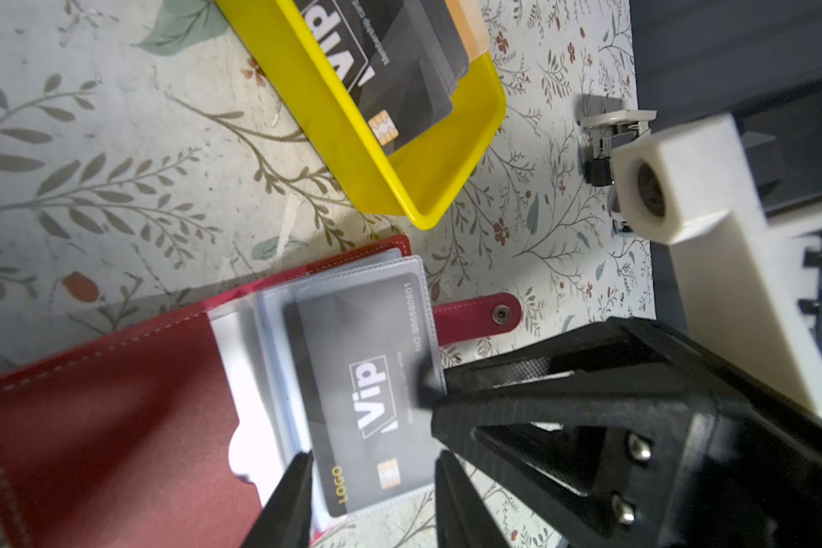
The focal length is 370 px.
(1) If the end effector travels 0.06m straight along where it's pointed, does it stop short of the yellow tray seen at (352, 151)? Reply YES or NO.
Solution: YES
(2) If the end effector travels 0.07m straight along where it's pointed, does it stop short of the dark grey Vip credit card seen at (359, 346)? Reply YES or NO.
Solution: NO
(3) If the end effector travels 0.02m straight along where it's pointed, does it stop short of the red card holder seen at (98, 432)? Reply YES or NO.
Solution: NO
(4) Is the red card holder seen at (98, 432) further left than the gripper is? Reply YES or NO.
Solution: YES
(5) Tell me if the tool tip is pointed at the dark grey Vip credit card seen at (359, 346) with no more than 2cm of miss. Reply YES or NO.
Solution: YES
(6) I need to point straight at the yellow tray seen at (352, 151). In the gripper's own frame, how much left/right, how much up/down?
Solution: 0.007m left, 0.062m up
